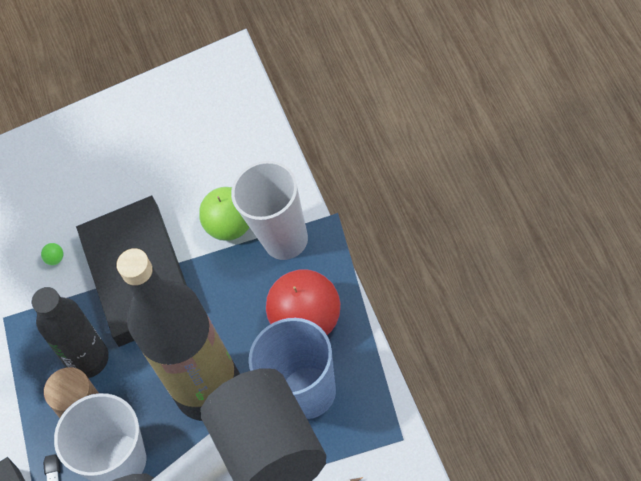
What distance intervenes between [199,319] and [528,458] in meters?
1.009

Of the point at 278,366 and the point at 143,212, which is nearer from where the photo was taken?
the point at 278,366

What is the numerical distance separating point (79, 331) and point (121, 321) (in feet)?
0.270

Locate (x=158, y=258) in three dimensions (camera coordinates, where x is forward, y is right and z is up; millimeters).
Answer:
(2081, -181, -20)

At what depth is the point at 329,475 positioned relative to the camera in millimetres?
1953

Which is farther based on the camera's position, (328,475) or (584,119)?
(584,119)

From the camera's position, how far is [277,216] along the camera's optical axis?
77.89 inches

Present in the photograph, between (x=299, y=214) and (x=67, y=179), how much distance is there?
0.324m

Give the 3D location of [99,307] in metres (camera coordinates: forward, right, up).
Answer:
(2.097, -0.248, -0.075)

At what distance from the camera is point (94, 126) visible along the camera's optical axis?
2216 mm

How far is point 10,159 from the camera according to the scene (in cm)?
221.6

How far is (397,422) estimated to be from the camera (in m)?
1.964

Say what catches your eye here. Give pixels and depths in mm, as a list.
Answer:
- cup (298, 361): 1999 mm

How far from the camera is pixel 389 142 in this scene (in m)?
3.035

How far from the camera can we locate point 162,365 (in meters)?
1.884

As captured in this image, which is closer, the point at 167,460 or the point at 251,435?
the point at 251,435

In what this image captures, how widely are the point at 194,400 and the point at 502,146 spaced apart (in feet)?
3.813

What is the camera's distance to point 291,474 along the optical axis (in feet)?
5.025
